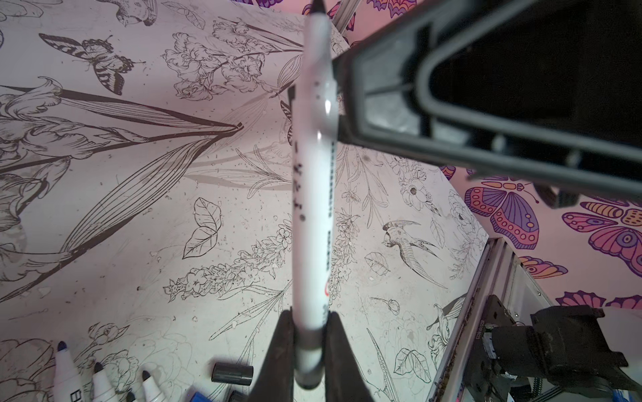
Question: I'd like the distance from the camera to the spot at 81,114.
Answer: 23.8 cm

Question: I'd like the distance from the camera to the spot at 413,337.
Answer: 32.2 cm

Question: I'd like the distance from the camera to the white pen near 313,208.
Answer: 6.7 cm

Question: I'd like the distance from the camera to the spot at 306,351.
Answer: 8.1 cm

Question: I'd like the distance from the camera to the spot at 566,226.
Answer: 49.8 cm

